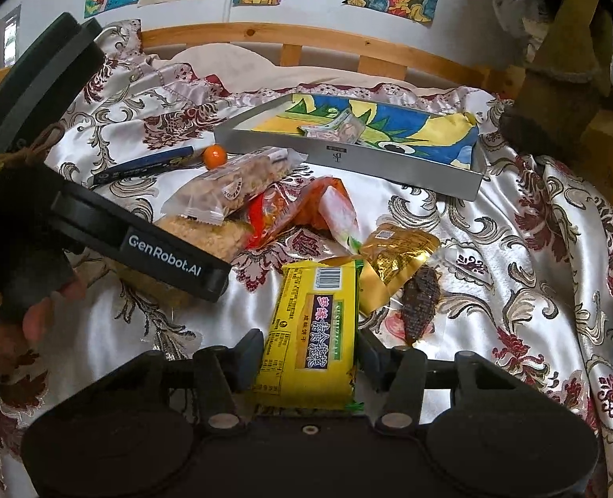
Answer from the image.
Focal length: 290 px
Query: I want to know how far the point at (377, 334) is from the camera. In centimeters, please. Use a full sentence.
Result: Along the camera's viewing axis, the point at (377, 334) is 17.6 centimeters out.
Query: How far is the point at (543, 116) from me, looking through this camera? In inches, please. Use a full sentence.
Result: The point at (543, 116) is at a depth of 11.3 inches.
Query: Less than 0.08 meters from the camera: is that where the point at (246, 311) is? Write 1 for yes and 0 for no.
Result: 0
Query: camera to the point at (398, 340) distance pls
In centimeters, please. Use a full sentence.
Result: The point at (398, 340) appears at a camera distance of 17.2 centimeters.
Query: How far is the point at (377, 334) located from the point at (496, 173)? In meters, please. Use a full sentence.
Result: A straight line from the point at (377, 334) to the point at (496, 173) would be 0.347 meters long.
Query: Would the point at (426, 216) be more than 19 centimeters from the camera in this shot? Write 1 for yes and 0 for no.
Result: 1
